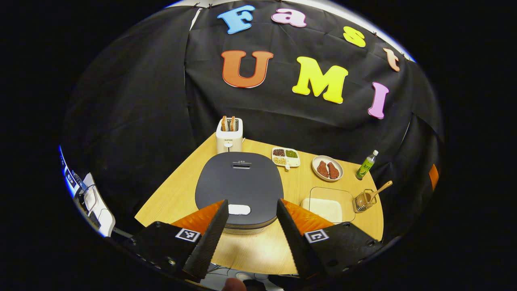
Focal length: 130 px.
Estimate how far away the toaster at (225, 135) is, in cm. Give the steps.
Actual size ≈ 11.7 cm
Edge pixels: (215, 136), (242, 134)
Apparent size = sqrt((242 - 215)^2 + (136 - 134)^2) = 27 px
Depth = focal length * actual size / apparent size = 130 * 11.7 / 27 = 56.3 cm
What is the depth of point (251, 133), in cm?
86.7
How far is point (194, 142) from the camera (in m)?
1.07
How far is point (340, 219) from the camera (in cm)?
34.8
